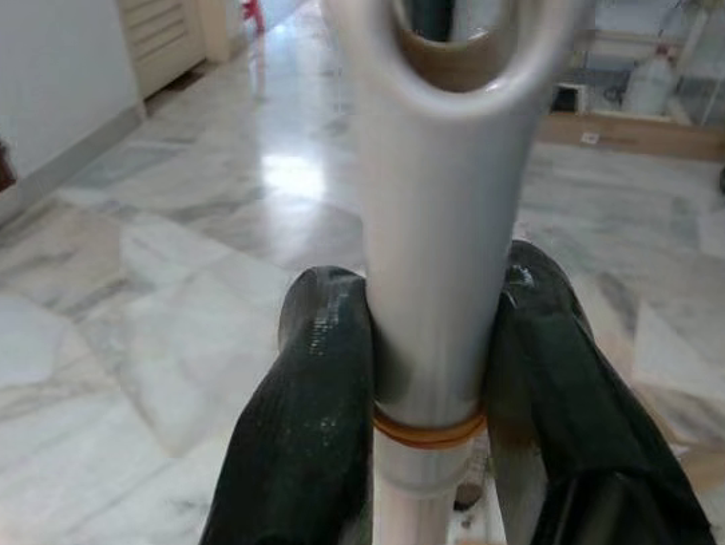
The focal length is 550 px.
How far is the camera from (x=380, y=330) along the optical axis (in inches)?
3.20

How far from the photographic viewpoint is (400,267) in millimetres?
72

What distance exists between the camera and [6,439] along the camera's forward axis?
0.977 meters

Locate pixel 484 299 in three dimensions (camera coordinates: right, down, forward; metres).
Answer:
(0.017, 0.004, 0.076)

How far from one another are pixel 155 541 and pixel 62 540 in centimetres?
14.3

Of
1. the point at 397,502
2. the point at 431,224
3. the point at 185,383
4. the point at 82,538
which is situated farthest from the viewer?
the point at 185,383

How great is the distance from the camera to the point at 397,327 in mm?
79

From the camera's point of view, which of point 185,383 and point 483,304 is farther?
point 185,383

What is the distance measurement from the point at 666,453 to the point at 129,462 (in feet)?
3.313

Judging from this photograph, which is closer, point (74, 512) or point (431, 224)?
point (431, 224)

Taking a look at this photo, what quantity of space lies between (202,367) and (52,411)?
0.888ft

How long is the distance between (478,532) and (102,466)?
630mm

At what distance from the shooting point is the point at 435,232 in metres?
0.067

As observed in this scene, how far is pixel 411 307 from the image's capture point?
0.076 m

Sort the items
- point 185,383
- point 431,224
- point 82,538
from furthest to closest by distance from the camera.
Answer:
1. point 185,383
2. point 82,538
3. point 431,224

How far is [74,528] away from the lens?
2.825 feet

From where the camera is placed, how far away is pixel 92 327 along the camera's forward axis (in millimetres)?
1184

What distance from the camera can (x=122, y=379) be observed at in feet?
3.518

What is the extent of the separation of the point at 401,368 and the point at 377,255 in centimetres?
2.0

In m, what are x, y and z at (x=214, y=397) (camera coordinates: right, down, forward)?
(-0.278, 0.235, 1.035)

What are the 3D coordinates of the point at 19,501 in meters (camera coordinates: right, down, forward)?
(-0.551, 0.367, 0.895)

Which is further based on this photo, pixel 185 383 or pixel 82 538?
pixel 185 383

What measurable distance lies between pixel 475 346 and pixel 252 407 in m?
0.034
